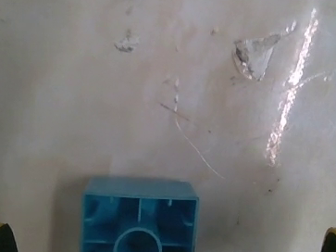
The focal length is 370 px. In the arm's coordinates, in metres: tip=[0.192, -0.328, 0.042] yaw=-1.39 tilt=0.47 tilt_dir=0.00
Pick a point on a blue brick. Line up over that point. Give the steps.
Blue brick: at (138, 242)
Going straight down, the gripper lands at: (163, 230)
Offset right in the image ≈ -0.008 m
Offset up in the image ≈ -0.005 m
Image right, in the arm's axes = (cos(yaw), sin(yaw)) = (cos(-1.39), sin(-1.39)) = (0.180, -0.984)
Image up, in the arm's axes = (-sin(yaw), cos(yaw)) = (0.984, 0.180)
Move = offset right × image right + offset up × image up = -0.008 × (0.180, -0.984) + (-0.005) × (0.984, 0.180) = (-0.006, 0.007) m
Target = tip + move = (0.192, -0.328) + (-0.006, 0.007) = (0.186, -0.321) m
Distance to move = √((-0.006)² + 0.007²) = 0.009 m
Lined up before the move (within 0.02 m)? 0.009 < 0.02, so yes
